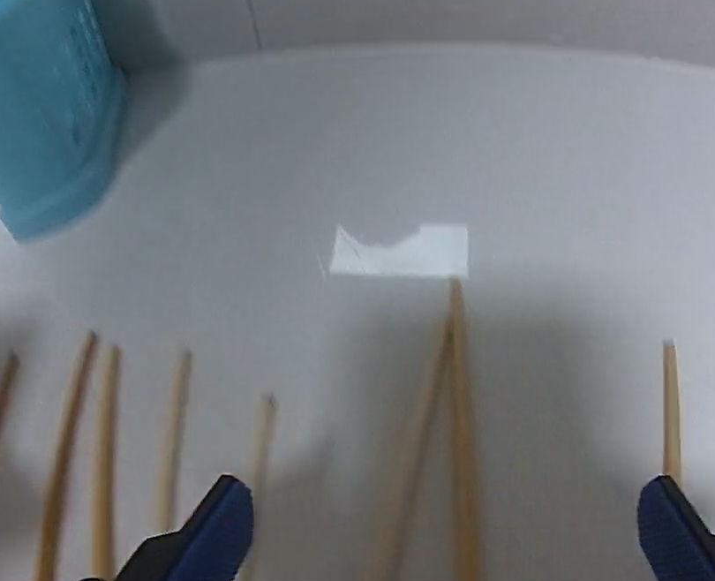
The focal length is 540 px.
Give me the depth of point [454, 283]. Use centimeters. About 23.0 centimeters
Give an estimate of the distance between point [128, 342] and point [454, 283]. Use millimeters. About 151 millimeters
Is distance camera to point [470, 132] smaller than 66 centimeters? Yes
